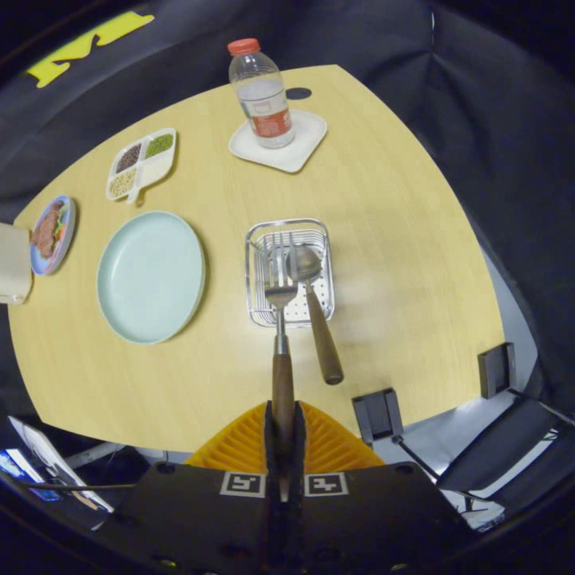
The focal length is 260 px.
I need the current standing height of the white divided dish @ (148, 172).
1.8 cm
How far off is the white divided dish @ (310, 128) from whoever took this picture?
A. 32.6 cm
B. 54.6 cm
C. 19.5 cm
A
